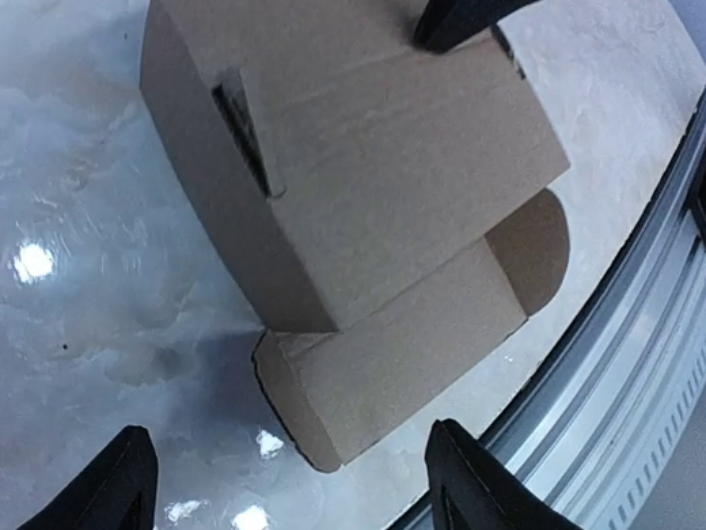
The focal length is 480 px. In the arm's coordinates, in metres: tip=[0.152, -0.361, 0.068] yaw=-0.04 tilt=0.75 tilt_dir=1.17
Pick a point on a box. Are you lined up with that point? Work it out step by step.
Box: at (365, 174)
Going straight down, the gripper lands at: (227, 402)
Error right in the image ≈ 0.022 m
Error up in the image ≈ 0.064 m
Image right, in the arm's axes = (cos(yaw), sin(yaw)) = (cos(-0.04), sin(-0.04)) = (0.999, -0.040)
Image up, in the arm's axes = (-sin(yaw), cos(yaw)) = (0.040, 0.999)
Move = error right × image right + error up × image up = 0.022 × (0.999, -0.040) + 0.064 × (0.040, 0.999) = (0.025, 0.063) m
New position = tip + move = (0.152, -0.361) + (0.025, 0.063) = (0.177, -0.298) m
Distance to move = √(0.025² + 0.063²) = 0.068 m
Lined up (within 0.02 m)? 0.068 ≥ 0.02, so no
